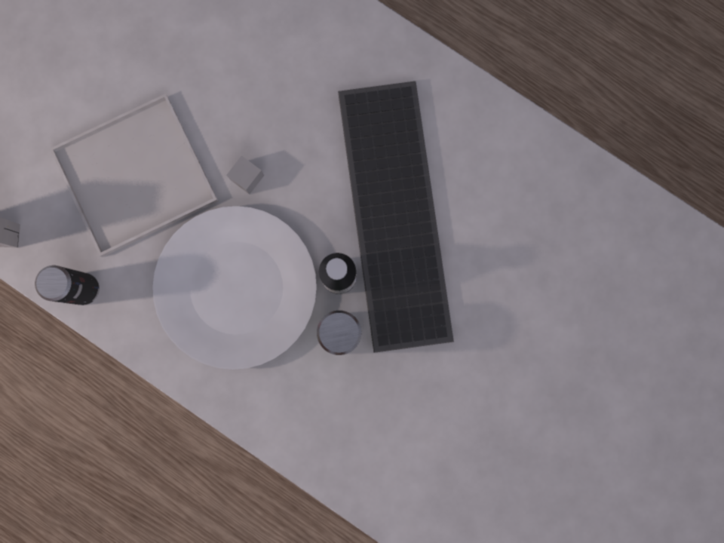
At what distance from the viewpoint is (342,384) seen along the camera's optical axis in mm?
1263

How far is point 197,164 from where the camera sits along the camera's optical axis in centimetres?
127.9

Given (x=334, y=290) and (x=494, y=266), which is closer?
(x=334, y=290)

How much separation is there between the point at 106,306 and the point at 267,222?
0.295 meters

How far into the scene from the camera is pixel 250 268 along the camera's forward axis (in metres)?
1.275

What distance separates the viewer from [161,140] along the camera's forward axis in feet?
4.248

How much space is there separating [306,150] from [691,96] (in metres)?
1.228

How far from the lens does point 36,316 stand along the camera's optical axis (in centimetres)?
197.9

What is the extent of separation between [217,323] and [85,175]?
0.329 metres

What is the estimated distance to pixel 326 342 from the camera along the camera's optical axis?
1147 mm

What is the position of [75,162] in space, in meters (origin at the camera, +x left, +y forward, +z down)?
(0.472, 1.291, -0.180)

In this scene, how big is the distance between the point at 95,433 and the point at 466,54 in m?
1.351

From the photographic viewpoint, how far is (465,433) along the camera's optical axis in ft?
4.121

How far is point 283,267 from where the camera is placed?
1.273 m

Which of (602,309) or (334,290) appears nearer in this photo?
(334,290)

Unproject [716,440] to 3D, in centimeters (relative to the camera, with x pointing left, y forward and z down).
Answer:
(-56.8, 125.6, 27.0)
